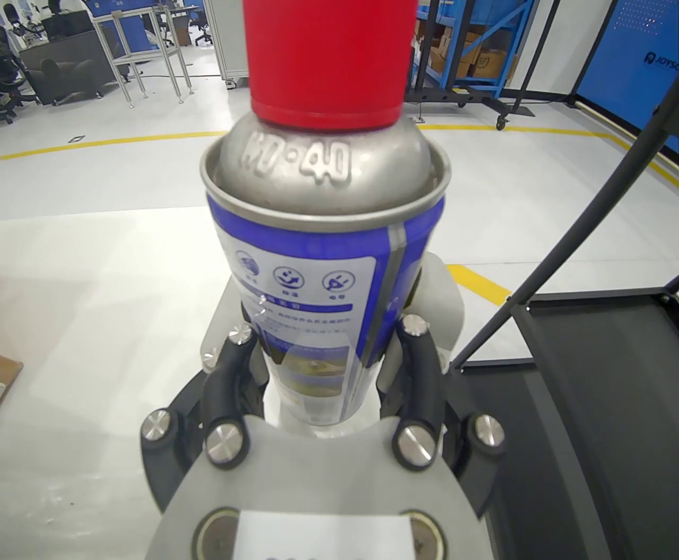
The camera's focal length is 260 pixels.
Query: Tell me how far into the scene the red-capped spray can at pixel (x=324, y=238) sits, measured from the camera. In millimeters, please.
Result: about 53 mm
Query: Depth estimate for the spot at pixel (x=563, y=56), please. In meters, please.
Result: about 2.303 m
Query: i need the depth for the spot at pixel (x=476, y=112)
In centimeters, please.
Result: about 228.3 cm
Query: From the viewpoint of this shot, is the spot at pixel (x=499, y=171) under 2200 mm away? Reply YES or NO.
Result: YES
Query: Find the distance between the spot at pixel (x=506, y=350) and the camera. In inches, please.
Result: about 31.0 in
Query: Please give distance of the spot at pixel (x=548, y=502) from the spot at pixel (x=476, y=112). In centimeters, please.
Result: about 287.0 cm
